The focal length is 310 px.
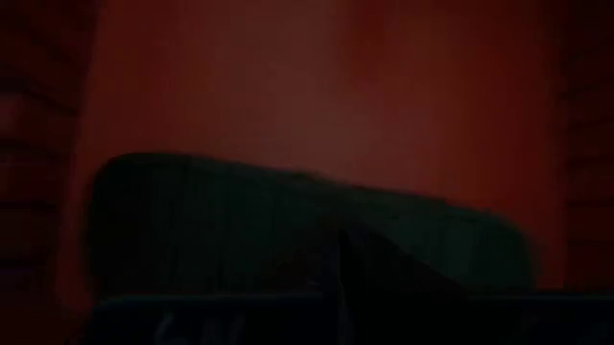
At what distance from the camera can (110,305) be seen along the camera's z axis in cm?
3.5

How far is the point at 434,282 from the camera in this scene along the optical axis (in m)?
0.06

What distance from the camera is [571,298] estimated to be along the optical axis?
3.5 centimetres

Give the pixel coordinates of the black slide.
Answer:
[240,220]
